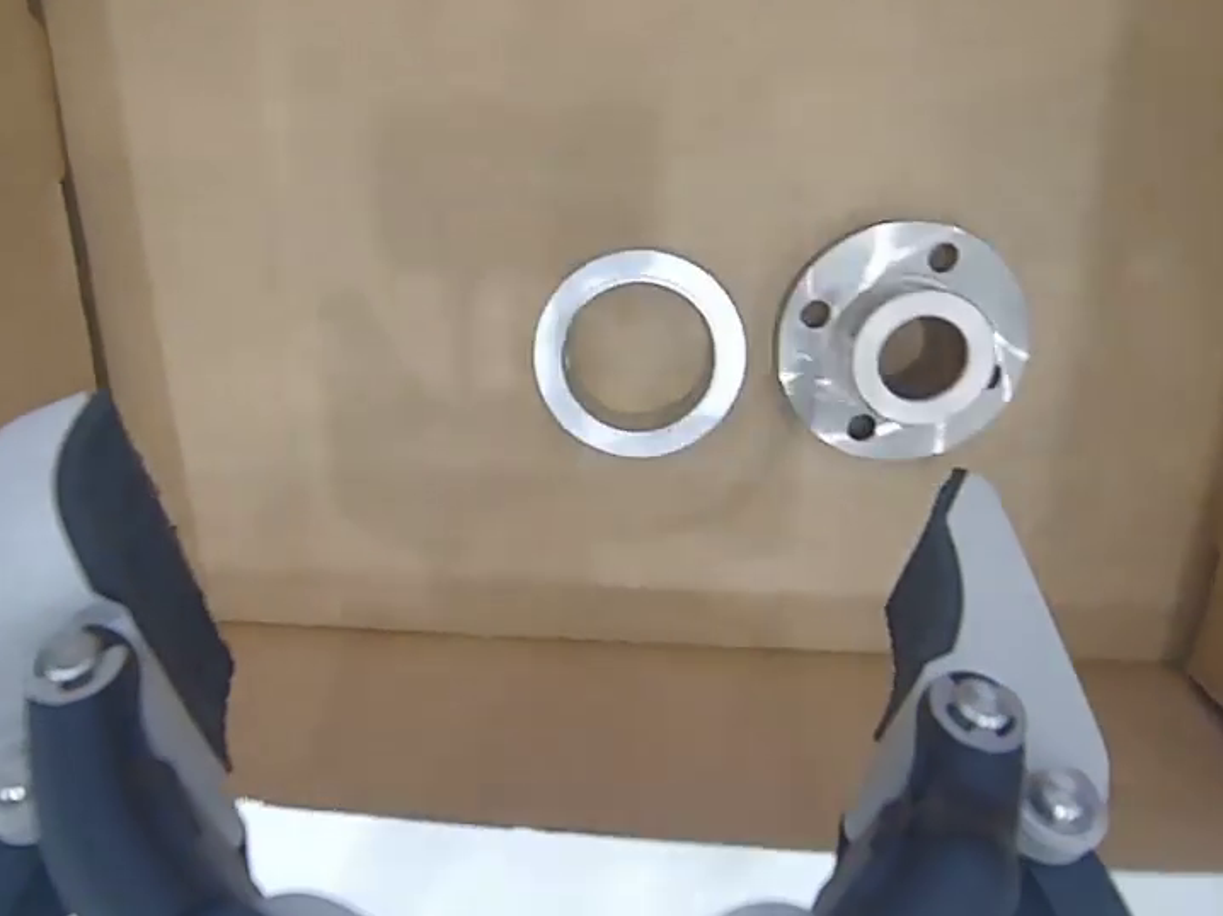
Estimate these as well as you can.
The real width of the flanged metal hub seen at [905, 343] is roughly 57 mm.
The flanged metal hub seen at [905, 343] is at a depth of 185 mm.
